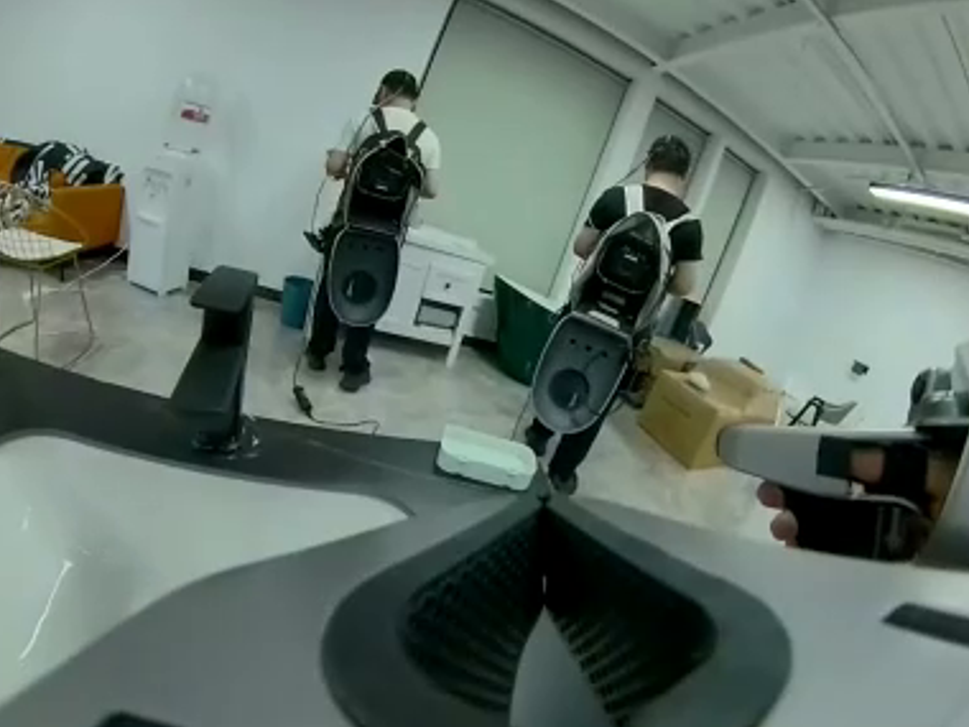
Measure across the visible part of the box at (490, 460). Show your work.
Physical size ≈ 12.0 cm
Endpoints: (440, 446), (533, 473)
Size in pixels = sqrt((533 - 440)^2 + (473 - 446)^2) = 97 px
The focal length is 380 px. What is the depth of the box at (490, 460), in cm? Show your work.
Depth = focal length * physical size / size in pixels = 380 * 12.0 / 97 = 47.0 cm
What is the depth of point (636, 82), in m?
2.92
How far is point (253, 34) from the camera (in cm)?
184.0
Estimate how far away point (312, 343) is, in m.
1.86
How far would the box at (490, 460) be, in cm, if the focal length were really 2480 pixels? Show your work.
Depth = focal length * physical size / size in pixels = 2480 * 12.0 / 97 = 306.8 cm
